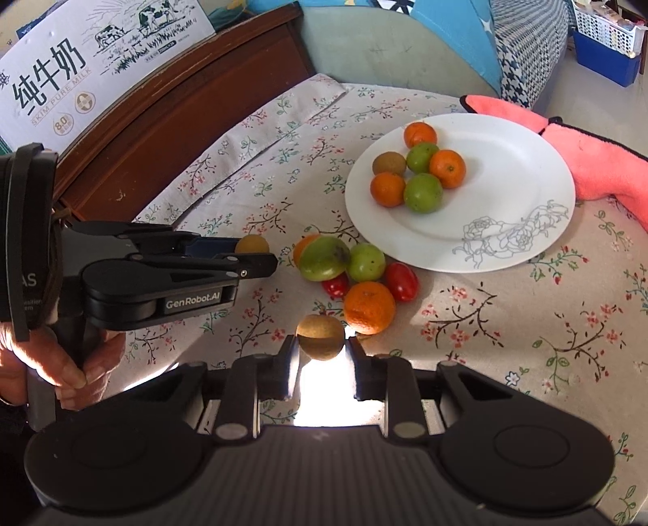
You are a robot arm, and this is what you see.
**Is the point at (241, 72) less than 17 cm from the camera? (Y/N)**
N

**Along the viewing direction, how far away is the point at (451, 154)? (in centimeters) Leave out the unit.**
21.8

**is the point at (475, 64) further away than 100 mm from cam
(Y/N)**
Y

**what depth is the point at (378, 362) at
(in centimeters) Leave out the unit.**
9.9

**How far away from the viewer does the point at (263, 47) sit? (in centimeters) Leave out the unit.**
37.0

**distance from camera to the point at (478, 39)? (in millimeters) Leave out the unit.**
244

